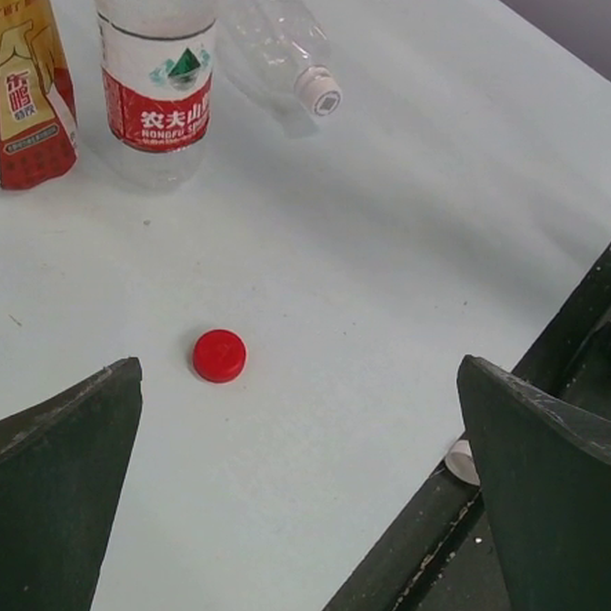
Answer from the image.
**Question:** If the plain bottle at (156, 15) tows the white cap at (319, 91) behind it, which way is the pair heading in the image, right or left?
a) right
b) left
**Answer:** b) left

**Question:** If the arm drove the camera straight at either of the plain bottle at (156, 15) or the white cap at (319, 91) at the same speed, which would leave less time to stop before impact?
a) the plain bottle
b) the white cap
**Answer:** a) the plain bottle

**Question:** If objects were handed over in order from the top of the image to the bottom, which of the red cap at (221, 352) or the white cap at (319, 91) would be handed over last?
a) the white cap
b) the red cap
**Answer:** b) the red cap

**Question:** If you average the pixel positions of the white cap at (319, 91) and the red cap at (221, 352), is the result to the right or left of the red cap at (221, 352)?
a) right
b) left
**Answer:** a) right

